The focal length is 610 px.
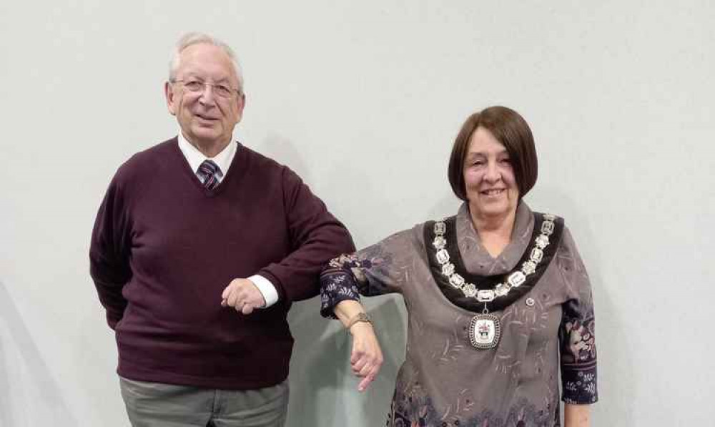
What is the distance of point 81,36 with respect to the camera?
5.58ft

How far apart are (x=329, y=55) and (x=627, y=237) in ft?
2.76

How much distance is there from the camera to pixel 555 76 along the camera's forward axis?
1419mm

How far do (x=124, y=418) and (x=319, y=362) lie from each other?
660mm

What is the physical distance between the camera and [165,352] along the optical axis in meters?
1.26

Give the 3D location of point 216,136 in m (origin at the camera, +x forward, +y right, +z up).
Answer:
(1.27, -0.29, 0.16)

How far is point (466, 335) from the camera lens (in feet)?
3.77

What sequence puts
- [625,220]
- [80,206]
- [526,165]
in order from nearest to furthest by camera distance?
[526,165] < [625,220] < [80,206]

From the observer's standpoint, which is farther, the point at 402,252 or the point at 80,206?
the point at 80,206

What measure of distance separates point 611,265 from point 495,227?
0.38m

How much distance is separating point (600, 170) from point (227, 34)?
100 cm

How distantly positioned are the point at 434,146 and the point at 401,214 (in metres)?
0.19

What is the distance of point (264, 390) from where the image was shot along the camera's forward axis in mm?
1330

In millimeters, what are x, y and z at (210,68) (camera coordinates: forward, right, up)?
(1253, -301, 298)

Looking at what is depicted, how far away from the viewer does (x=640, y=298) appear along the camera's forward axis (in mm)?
1411

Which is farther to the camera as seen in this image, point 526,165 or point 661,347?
point 661,347

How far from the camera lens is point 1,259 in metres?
1.84

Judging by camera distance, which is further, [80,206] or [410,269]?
[80,206]

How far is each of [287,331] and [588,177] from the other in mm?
779

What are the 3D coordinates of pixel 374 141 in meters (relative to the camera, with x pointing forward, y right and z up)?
(1.53, 0.04, 0.18)

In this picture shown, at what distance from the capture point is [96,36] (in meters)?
1.69

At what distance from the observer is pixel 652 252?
4.58 ft

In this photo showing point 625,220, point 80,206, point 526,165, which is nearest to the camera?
point 526,165
